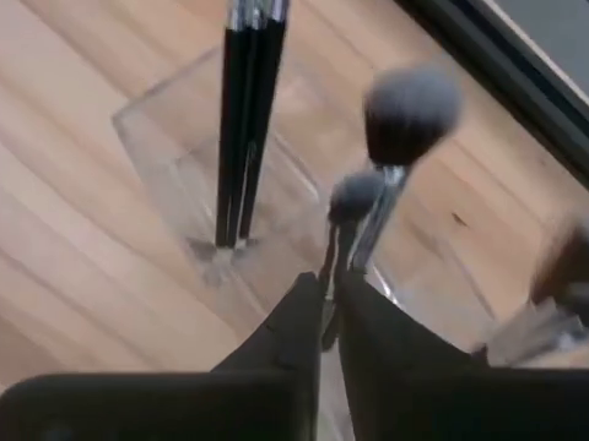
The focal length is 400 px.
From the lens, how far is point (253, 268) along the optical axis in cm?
20.1

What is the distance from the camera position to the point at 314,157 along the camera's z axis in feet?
0.676

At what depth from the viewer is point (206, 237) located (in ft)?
0.649

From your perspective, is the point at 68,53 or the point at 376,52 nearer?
the point at 68,53

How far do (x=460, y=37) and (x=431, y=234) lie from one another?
104 mm

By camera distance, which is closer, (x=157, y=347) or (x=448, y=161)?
(x=157, y=347)

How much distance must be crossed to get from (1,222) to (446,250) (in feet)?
0.731

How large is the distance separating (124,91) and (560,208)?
9.62 inches

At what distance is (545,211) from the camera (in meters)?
0.227

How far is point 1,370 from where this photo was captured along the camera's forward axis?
18.3 centimetres

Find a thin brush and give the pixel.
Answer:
(350, 201)

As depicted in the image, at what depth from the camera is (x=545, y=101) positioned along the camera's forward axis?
8.21 inches

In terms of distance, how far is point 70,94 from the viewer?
0.617ft

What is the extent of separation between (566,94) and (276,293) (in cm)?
18.4

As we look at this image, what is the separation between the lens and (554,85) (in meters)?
0.208

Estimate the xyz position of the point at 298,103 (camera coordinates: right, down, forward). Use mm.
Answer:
(2, -60, 205)

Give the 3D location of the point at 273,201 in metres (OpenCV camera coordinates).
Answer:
(-0.011, -0.010, 0.203)
